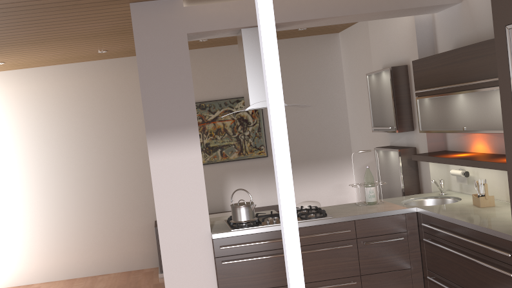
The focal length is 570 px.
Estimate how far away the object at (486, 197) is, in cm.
415.0
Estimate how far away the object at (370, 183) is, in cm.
476.7
